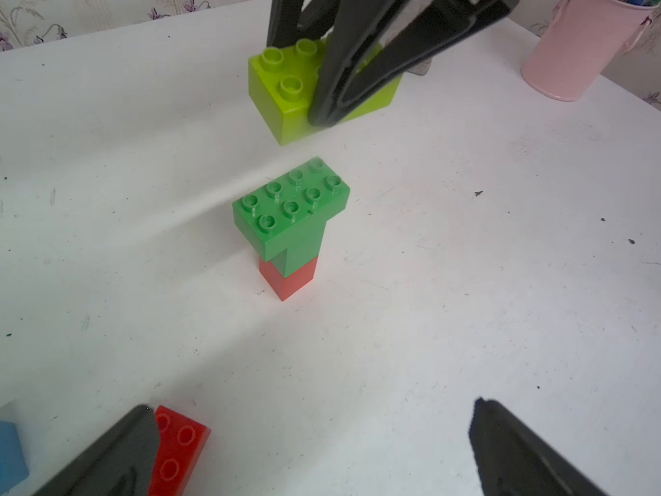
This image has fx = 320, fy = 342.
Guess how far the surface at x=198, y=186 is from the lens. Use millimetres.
The surface at x=198, y=186 sits about 298 mm away.

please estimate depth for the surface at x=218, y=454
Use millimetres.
Its depth is about 203 mm.

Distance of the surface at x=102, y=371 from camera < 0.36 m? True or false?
true

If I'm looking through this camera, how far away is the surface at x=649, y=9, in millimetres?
Roughly 377 mm from the viewpoint.

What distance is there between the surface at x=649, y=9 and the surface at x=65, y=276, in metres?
roughly 0.644 m

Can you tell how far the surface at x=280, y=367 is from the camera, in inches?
I'd say 9.2 in.

